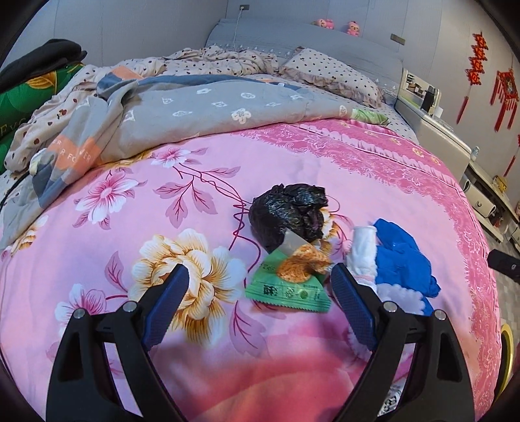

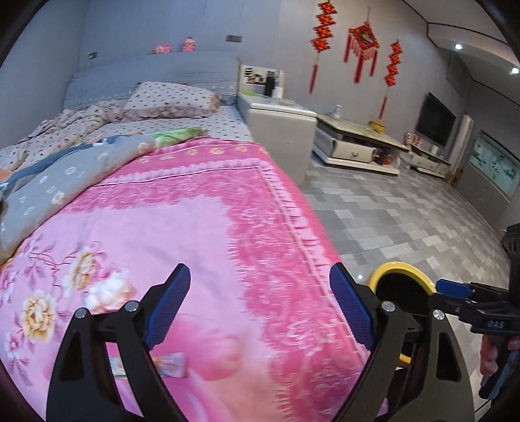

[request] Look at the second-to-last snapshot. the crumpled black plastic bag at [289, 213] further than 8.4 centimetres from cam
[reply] yes
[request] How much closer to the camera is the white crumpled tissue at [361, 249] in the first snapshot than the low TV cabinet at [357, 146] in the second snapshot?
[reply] 173.4 centimetres
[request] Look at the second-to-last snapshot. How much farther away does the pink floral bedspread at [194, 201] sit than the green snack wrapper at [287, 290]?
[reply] ~8.3 centimetres
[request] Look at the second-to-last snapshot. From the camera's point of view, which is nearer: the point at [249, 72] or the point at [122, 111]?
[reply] the point at [122, 111]
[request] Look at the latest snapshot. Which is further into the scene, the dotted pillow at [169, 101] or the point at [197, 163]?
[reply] the dotted pillow at [169, 101]
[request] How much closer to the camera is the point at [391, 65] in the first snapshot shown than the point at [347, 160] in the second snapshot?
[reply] 83.5 centimetres
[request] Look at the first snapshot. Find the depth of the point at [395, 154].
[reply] ~42.4 centimetres
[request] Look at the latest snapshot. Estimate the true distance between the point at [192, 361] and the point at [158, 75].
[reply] ~209.0 centimetres
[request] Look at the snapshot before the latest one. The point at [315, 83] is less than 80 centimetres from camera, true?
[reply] no
